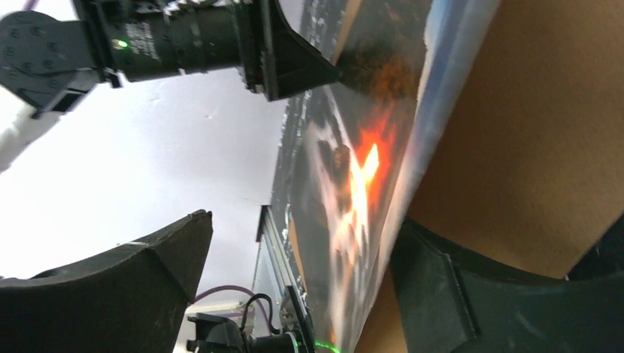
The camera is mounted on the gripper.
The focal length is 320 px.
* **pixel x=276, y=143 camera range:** 593 mm
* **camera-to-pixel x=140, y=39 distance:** 262 mm
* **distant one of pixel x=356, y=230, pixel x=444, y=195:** Pixel x=356, y=230
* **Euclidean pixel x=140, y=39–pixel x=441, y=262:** 286 mm
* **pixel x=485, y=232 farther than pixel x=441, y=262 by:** 81 mm
